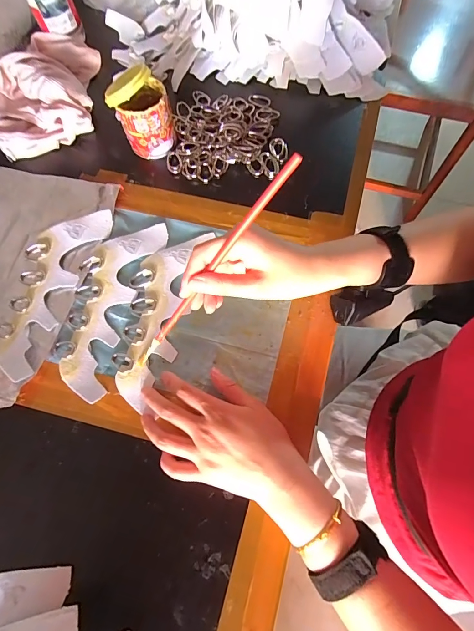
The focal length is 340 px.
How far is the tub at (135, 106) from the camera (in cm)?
43.3
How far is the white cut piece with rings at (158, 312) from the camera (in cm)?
38.5
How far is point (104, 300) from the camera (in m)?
0.39
